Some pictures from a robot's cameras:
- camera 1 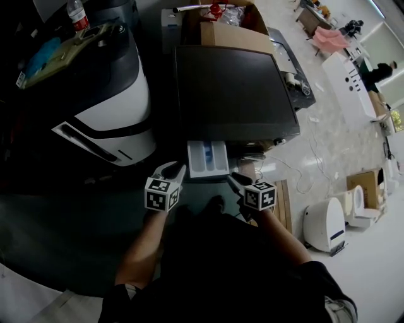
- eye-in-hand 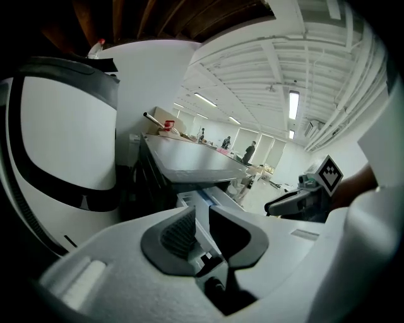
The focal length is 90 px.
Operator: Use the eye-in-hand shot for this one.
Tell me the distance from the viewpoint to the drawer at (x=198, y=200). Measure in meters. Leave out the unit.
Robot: 0.25
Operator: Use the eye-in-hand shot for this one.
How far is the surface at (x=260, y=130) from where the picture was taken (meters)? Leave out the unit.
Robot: 4.78
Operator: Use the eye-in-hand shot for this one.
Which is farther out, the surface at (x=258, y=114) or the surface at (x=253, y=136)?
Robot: surface at (x=253, y=136)
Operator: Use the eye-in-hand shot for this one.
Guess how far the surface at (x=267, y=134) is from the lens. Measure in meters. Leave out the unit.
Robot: 4.70
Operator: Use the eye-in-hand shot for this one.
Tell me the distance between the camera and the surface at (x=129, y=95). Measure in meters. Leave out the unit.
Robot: 0.97
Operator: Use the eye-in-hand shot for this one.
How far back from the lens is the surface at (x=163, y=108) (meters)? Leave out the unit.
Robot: 1.38
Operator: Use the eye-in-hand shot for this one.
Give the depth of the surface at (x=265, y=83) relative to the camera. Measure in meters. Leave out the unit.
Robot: 1.51
